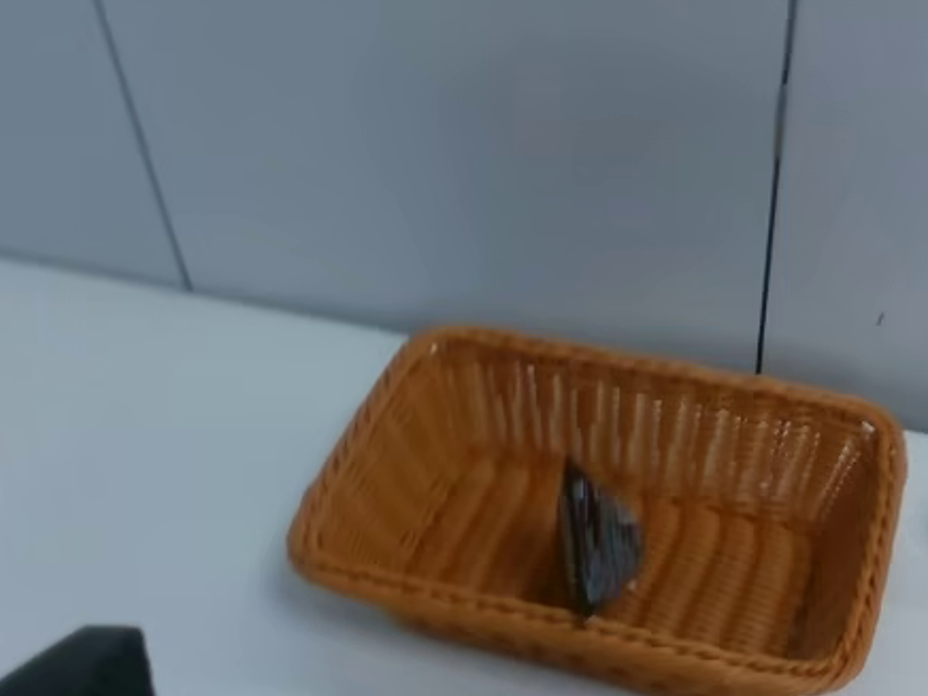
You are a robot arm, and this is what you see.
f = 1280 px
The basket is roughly 177 millimeters across.
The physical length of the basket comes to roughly 295 millimeters.
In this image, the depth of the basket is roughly 606 millimeters.
